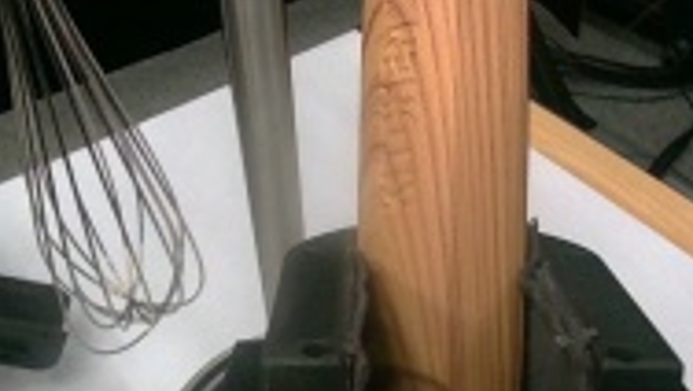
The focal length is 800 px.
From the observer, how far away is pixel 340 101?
1.973 ft

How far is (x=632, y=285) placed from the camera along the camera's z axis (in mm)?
465

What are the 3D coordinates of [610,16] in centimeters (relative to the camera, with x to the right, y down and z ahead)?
(56.6, -38.0, 174.6)

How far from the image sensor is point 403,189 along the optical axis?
98 millimetres

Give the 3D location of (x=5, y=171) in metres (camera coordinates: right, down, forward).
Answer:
(-0.590, -0.039, 1.402)

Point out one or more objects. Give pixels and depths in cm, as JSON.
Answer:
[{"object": "strainer", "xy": [444, 156], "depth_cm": 9.7}]

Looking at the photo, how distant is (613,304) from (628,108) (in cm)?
162.6

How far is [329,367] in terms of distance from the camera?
7.4cm

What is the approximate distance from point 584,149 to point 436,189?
0.507m

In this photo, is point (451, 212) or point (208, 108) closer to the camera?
point (451, 212)

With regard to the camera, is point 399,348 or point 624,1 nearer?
point 399,348

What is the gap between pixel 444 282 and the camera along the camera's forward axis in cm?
9.5

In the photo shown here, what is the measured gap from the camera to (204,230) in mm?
506

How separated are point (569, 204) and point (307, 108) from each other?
0.663 feet

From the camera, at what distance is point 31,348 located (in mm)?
385

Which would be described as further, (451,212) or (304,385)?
(451,212)

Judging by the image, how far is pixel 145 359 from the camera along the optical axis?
1.424 ft
